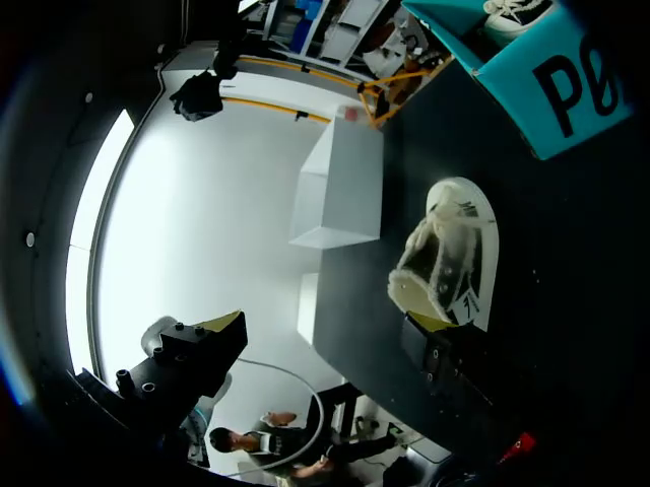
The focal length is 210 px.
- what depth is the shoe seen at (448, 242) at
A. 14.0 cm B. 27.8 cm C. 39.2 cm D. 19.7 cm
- D. 19.7 cm
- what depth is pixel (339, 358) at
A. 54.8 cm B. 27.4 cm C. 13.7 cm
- A. 54.8 cm
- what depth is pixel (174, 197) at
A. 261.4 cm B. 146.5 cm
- B. 146.5 cm
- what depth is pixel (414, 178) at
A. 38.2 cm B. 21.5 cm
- A. 38.2 cm
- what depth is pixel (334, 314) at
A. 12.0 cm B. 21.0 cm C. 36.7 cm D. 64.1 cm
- D. 64.1 cm
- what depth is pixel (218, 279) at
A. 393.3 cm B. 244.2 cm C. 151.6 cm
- C. 151.6 cm
